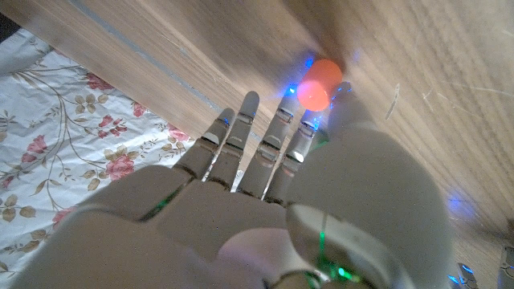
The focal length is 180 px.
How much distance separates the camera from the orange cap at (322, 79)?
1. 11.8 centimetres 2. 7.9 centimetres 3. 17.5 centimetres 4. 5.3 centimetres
1. 11.8 centimetres
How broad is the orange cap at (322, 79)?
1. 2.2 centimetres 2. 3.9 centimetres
1. 2.2 centimetres
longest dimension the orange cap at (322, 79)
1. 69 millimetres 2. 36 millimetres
2. 36 millimetres
